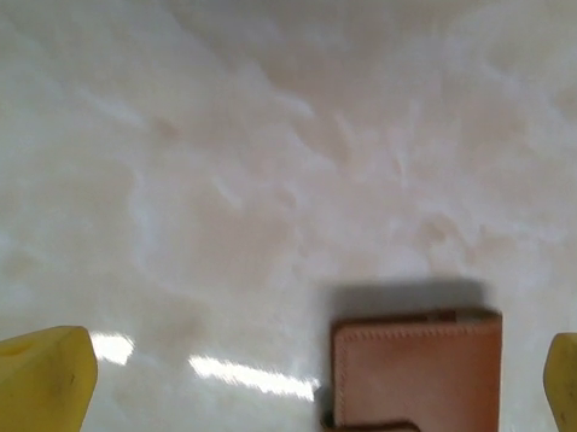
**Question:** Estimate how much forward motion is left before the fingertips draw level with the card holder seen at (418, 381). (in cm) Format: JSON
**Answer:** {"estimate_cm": 7.0}

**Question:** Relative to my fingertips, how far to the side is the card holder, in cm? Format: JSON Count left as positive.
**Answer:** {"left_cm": -4.1}

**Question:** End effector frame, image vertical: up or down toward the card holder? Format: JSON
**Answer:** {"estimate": "down"}

